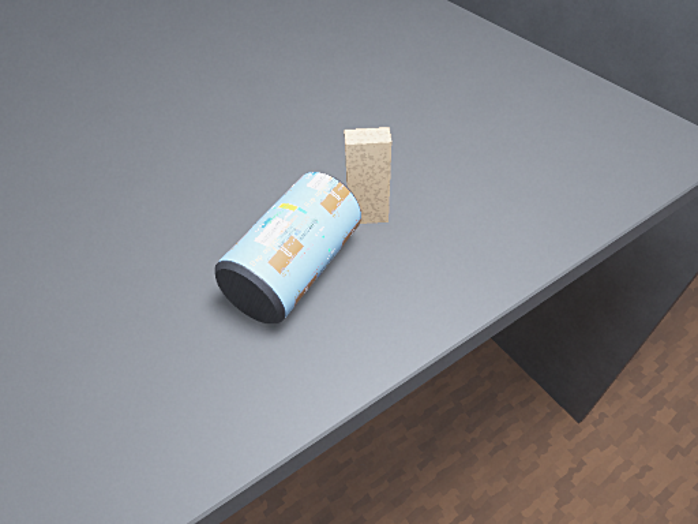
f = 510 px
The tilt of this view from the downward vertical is 40 deg.
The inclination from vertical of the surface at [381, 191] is 0 deg.
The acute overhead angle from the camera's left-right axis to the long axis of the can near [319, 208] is 59 deg.
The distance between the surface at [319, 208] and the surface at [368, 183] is 6 cm.
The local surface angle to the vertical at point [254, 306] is 0 deg.
